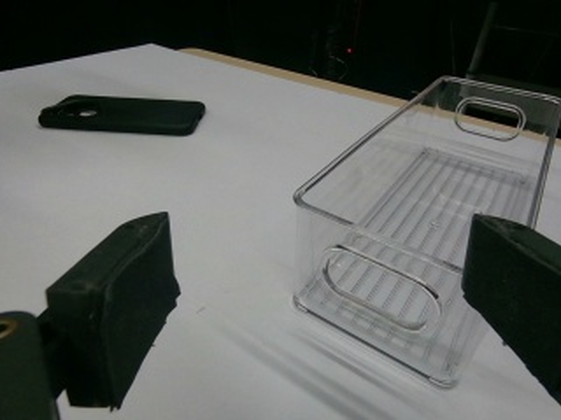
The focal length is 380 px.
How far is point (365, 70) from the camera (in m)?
2.04
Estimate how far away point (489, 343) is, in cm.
20.1
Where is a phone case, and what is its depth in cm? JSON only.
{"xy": [86, 112], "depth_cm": 41.6}
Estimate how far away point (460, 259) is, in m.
0.25
